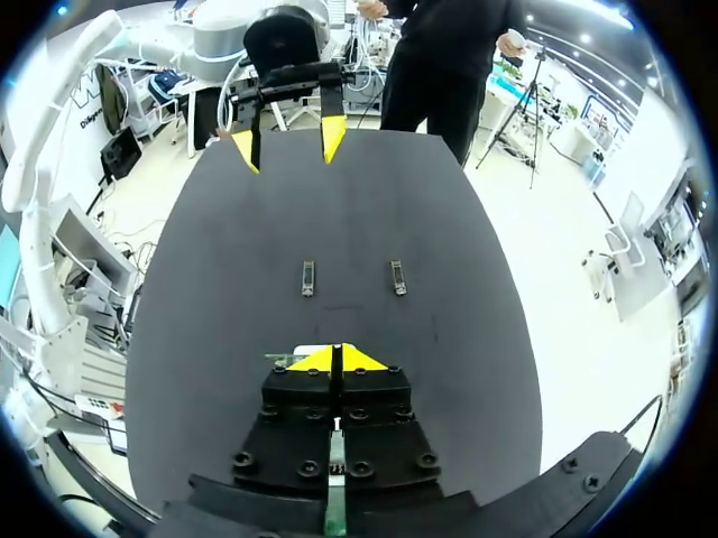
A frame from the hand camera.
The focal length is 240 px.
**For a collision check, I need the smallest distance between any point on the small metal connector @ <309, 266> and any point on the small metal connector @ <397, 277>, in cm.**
11.0

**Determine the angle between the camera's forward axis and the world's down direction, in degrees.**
29

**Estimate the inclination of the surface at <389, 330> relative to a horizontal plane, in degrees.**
0

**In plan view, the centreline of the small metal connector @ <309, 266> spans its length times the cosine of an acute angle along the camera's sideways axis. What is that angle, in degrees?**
89

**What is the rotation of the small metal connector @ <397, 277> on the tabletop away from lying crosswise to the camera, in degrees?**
83

